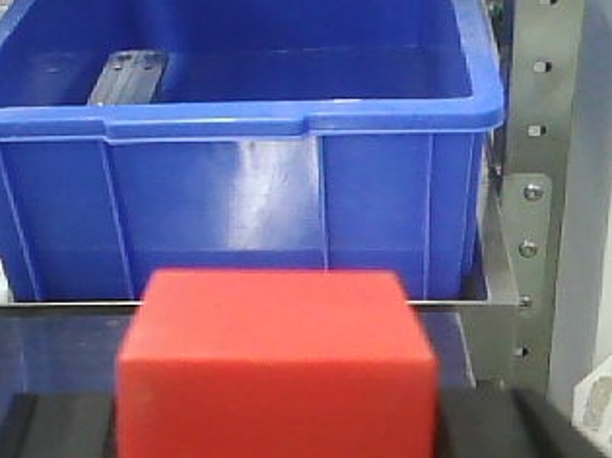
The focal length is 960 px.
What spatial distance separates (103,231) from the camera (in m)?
0.63

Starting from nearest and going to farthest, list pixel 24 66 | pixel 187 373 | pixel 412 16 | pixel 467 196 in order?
pixel 187 373, pixel 467 196, pixel 24 66, pixel 412 16

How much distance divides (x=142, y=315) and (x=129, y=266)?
0.55 m

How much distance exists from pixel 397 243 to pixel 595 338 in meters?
0.36

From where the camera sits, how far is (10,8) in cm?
71.8

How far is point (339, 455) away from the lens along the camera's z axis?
0.330ft

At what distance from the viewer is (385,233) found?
2.040 ft

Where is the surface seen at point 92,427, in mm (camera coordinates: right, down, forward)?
(-23, 21, 103)

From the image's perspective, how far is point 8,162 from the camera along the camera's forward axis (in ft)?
1.94

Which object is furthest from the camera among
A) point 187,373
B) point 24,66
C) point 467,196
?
point 24,66

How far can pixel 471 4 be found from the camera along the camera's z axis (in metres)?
0.68

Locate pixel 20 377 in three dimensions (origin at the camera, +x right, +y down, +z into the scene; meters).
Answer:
(-0.171, 0.089, 0.574)

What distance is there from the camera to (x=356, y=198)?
0.60 m

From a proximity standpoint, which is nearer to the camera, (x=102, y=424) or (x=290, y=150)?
(x=102, y=424)

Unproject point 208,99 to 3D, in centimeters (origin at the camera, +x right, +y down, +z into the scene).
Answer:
(-9.2, -12.3, 90.7)

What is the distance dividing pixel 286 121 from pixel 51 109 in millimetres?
145

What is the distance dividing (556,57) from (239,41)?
1.245 ft

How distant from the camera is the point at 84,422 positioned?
10.4 cm

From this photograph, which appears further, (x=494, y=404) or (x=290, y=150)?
(x=290, y=150)

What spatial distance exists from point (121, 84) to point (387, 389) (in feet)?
2.64

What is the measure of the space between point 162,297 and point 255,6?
0.88 m

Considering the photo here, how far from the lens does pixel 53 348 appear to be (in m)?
0.60

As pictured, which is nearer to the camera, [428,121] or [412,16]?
[428,121]
